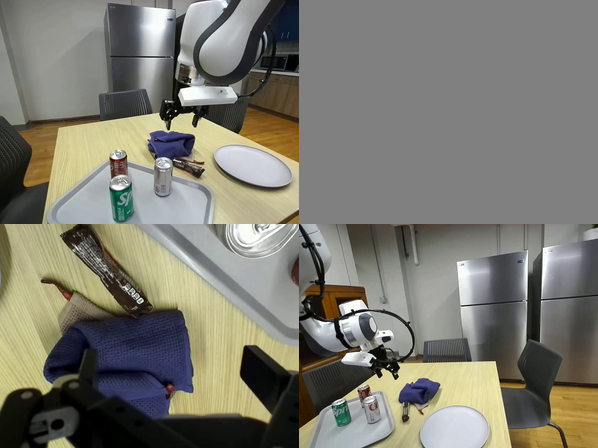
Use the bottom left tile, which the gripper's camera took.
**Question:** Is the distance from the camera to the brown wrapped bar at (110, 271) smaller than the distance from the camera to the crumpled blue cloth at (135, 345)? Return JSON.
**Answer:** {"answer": true}

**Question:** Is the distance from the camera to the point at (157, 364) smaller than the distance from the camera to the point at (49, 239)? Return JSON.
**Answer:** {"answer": false}

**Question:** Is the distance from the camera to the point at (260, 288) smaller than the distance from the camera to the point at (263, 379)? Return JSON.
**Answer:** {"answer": false}

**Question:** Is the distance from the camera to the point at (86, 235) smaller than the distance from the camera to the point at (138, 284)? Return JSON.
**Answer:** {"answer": true}

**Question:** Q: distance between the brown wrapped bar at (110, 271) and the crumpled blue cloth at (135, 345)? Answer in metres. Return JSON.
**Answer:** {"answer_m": 0.098}

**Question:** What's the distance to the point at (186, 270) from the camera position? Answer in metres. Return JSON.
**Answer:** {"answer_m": 0.330}

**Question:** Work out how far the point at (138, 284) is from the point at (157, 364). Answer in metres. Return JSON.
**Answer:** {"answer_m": 0.104}

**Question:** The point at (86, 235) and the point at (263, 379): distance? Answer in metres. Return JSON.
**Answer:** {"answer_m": 0.216}

